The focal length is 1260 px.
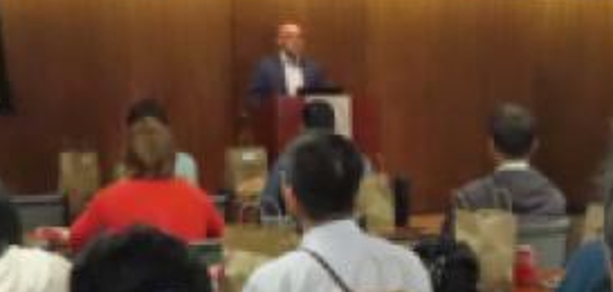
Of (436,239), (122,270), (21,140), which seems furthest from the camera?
(21,140)

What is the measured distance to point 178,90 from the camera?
1063 cm

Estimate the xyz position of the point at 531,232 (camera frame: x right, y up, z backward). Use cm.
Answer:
(91, -35, -507)

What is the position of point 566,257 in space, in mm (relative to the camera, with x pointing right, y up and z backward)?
(1134, -483, -5405)

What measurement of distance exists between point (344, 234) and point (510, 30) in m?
8.91

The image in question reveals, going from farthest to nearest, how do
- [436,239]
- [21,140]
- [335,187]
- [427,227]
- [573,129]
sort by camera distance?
[573,129]
[21,140]
[427,227]
[436,239]
[335,187]

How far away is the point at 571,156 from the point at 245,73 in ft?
11.5

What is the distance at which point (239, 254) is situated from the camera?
3.62 meters

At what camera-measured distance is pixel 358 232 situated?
331cm

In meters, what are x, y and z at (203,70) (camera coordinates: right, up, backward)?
(-0.86, 0.63, -10.69)

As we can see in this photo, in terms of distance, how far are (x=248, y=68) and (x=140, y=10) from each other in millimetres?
1020

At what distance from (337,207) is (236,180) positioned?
4.27 m

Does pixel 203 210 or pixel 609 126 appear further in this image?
pixel 609 126

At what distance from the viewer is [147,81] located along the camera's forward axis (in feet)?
34.7

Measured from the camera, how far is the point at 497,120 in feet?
17.1

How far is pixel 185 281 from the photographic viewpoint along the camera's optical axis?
2.12 meters

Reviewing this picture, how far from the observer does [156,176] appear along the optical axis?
5.03 metres

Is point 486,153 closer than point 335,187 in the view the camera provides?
No

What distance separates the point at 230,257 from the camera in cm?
364

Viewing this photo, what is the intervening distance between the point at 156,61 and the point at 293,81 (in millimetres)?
1308

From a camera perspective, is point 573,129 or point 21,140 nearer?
point 21,140

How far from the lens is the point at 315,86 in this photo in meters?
9.85

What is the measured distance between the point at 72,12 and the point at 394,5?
113 inches
